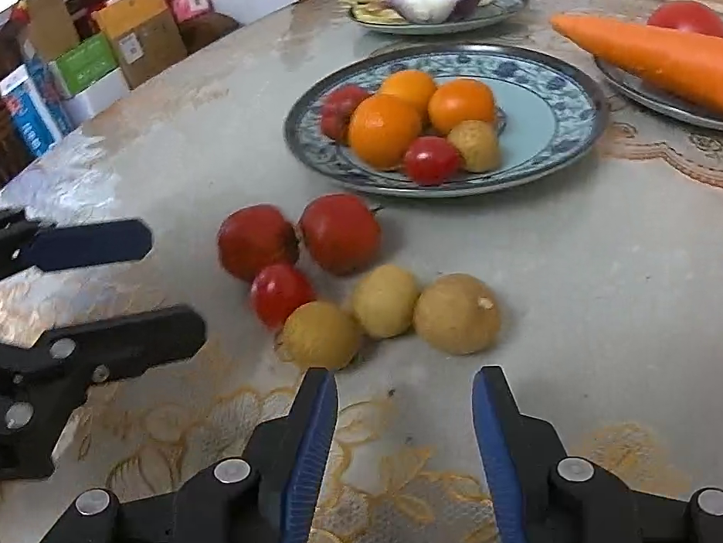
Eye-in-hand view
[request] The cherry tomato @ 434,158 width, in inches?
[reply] 0.9 inches
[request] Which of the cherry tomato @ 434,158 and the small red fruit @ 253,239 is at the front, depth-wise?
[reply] the small red fruit
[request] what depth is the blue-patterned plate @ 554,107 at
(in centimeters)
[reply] 25.5 centimeters
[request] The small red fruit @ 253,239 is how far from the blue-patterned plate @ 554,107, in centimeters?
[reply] 18.3 centimeters
